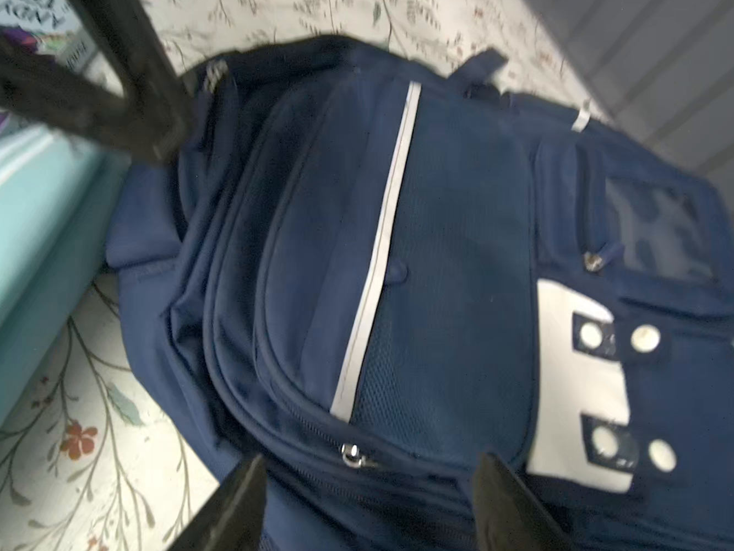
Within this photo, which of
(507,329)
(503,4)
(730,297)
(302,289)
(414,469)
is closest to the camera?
(414,469)

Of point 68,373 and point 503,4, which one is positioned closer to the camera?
point 68,373

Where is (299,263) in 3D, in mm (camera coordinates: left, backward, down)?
(35, -194, -6)

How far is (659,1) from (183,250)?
1.742ft

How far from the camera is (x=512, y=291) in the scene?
0.227 metres

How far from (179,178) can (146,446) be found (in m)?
0.128

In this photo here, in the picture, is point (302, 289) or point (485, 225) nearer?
point (302, 289)

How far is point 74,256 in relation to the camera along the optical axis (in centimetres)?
18.7

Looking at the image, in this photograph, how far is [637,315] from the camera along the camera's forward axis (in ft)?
0.817

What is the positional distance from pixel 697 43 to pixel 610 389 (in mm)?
379

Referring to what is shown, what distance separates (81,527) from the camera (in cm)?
17.5

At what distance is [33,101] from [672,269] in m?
0.362

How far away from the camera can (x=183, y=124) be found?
0.081m

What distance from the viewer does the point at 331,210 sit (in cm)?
21.3

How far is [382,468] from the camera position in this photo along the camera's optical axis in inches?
6.61

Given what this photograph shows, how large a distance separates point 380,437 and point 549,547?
0.356ft

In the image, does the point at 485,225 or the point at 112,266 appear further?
the point at 485,225

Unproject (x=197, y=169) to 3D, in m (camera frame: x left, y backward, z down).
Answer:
(0.088, -0.195, -0.052)

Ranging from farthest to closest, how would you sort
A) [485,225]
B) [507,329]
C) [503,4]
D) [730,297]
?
1. [503,4]
2. [730,297]
3. [485,225]
4. [507,329]

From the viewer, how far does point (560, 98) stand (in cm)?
41.2

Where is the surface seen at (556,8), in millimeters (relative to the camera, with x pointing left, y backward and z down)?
(-261, -491, -343)

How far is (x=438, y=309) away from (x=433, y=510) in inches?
3.54

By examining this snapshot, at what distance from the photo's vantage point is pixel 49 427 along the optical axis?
0.185 meters
